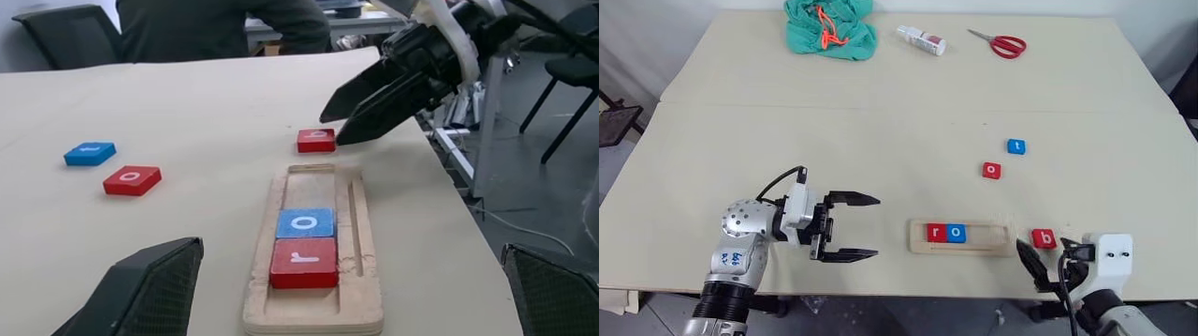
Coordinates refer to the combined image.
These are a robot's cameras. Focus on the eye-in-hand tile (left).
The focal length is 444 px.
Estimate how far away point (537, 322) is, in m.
0.088
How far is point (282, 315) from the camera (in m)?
0.189
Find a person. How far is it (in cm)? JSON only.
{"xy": [219, 5], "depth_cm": 93.7}
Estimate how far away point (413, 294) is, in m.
0.201
